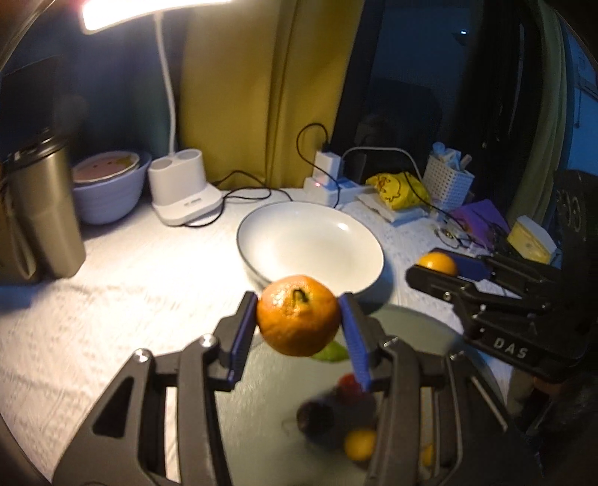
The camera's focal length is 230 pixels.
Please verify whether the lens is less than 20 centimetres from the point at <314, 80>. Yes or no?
no
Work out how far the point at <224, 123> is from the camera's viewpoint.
The camera is 31.3 centimetres from the point at <224, 123>.
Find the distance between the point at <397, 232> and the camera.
Roughly 36.9 centimetres from the viewpoint.
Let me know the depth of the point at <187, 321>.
I'd say 18.4 centimetres.
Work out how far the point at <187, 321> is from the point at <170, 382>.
Looks like 13.3 centimetres.
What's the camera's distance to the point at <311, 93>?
Roughly 31.8 centimetres.
